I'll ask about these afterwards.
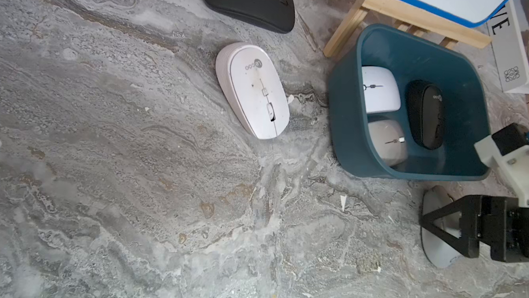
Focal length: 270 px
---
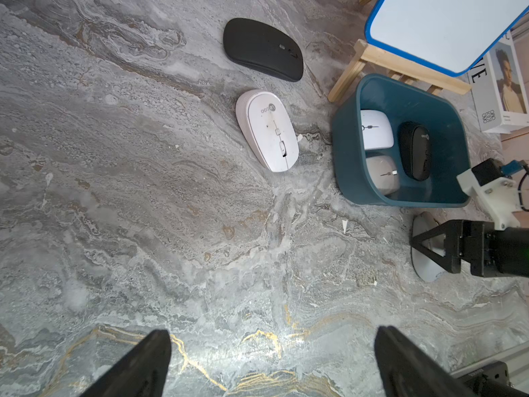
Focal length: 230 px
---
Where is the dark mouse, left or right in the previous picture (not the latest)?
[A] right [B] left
A
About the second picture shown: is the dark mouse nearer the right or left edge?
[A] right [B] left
A
